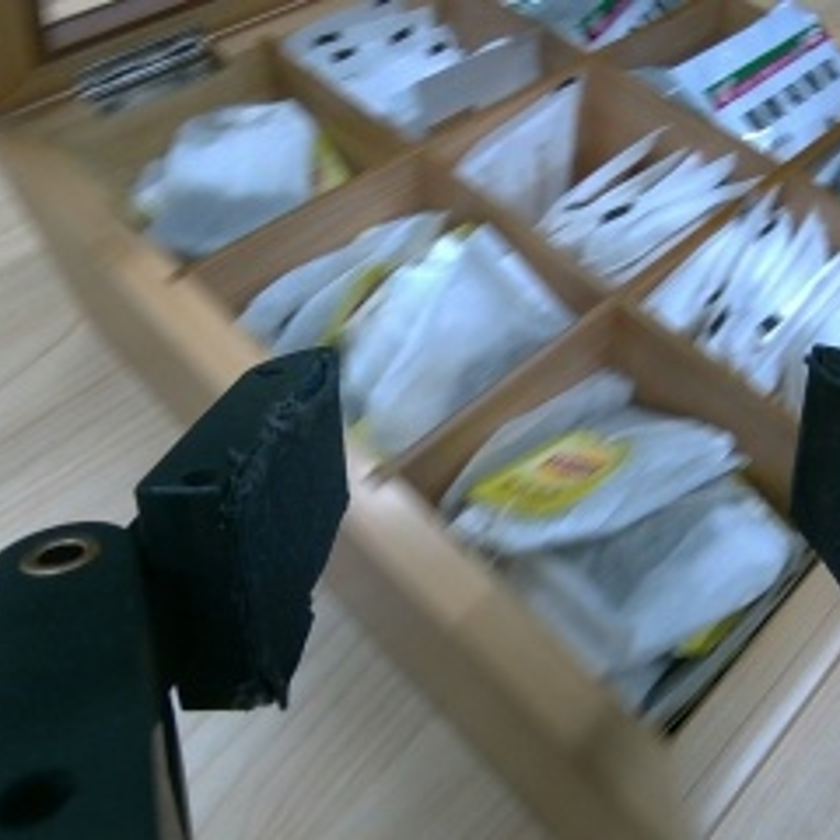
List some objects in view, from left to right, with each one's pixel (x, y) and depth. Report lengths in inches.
white tea bag packet: [229, 173], 8.1 in
white tea bag packet: [393, 243], 7.2 in
white tea bag packet: [488, 313], 6.8 in
white tea bag packet: [523, 166], 8.7 in
white tea bag packet: [554, 477], 6.1 in
white tea bag packet: [624, 600], 5.7 in

